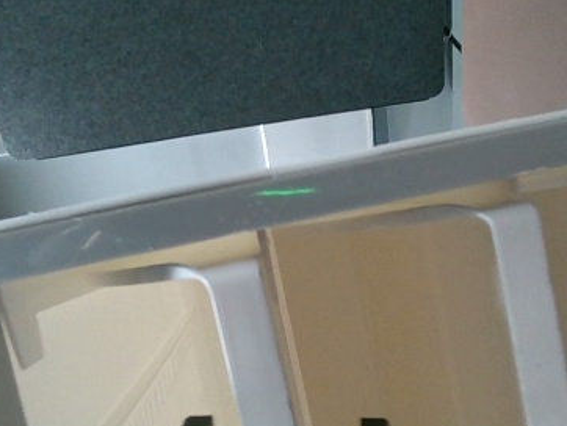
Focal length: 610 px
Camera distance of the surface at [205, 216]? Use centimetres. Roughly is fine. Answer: Maybe 13 centimetres.
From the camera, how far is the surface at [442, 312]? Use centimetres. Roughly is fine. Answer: Roughly 16 centimetres.
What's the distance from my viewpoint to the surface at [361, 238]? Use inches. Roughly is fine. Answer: It's roughly 7 inches from the lens.
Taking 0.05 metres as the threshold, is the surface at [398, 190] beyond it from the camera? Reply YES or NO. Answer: YES
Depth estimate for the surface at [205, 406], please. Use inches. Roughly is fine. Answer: About 15 inches from the camera.
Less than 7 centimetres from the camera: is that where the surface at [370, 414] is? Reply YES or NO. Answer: NO
